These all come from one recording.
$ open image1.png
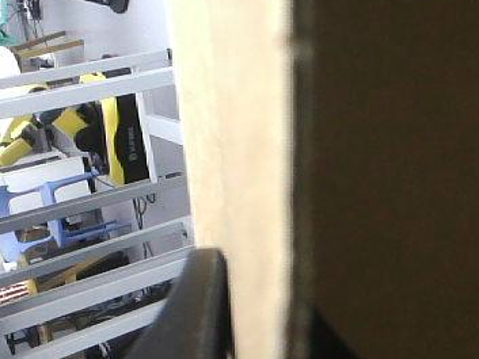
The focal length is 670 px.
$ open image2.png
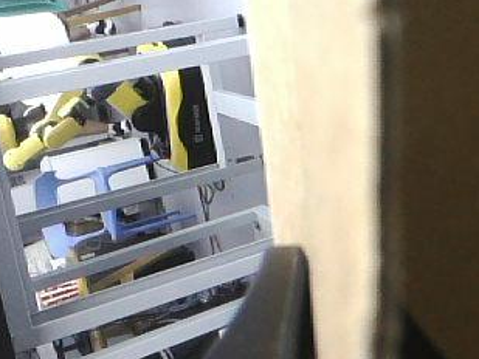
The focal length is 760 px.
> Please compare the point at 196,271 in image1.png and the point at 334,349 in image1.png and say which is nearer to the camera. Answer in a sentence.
The point at 334,349 in image1.png is the nearer one.
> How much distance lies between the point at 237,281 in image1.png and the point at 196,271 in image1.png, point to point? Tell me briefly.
Around 0.3 in.
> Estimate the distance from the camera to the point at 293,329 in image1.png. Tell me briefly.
Estimated at 3.5 in.
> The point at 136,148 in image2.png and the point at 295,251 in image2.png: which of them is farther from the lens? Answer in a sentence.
The point at 136,148 in image2.png, it's more distant.
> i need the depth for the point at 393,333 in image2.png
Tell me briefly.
Around 3.5 in.
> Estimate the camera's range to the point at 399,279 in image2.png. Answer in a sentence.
I'd say 3.9 in.
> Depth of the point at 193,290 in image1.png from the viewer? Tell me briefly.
3.9 in or so.
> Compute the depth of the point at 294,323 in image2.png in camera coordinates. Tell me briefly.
About 3.7 in from the camera.
